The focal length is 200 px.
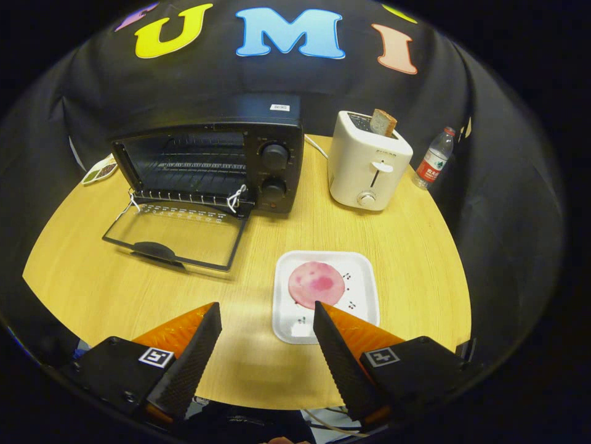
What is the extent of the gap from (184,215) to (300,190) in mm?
253

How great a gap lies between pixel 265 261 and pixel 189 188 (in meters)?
0.214

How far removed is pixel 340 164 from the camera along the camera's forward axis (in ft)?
1.103

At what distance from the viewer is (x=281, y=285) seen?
10.75 inches

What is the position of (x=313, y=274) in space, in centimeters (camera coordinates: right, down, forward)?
(2.8, 9.0, 28.6)

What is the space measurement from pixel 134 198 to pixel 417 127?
93.1 centimetres

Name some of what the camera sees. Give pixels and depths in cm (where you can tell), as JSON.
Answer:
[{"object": "wooden table", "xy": [119, 296], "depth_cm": 20.6}, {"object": "white square plate", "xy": [359, 271], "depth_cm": 30.3}, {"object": "water bottle", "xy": [434, 159]}, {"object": "white toaster", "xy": [368, 163], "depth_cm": 29.9}]

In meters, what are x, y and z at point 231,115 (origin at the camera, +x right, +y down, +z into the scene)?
(-0.083, -0.170, 0.226)

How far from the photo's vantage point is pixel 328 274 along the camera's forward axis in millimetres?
288

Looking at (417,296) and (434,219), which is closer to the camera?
(417,296)

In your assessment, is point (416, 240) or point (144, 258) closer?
point (144, 258)

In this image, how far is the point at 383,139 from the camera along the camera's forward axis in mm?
275

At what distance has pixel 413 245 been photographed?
14.37 inches

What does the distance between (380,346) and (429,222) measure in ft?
1.532

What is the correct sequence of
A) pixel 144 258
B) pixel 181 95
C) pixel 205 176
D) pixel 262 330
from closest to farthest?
1. pixel 262 330
2. pixel 144 258
3. pixel 205 176
4. pixel 181 95

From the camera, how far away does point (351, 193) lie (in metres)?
0.356

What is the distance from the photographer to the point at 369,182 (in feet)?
1.067

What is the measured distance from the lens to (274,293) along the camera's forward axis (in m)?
0.251
